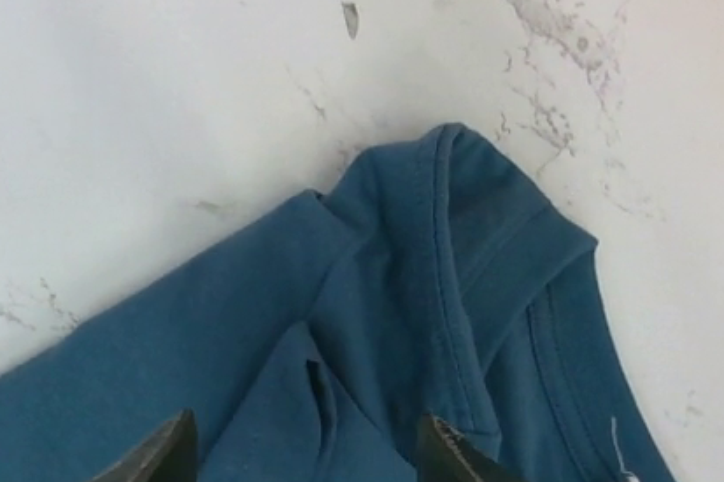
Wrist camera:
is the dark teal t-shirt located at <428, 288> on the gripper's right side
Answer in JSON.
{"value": true}
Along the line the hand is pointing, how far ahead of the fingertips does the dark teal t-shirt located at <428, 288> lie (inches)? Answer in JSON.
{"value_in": 2.3}
